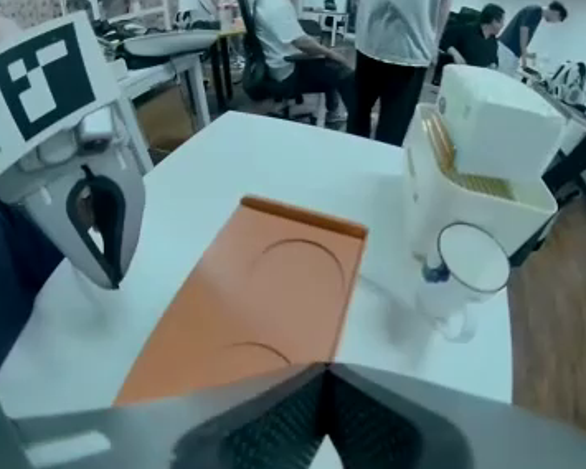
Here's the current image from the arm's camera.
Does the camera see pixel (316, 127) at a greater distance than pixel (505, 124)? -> yes
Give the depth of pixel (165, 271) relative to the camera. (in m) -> 0.314
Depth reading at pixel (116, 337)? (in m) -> 0.262
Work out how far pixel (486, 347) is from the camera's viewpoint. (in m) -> 0.221
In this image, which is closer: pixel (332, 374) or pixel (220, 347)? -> pixel (332, 374)
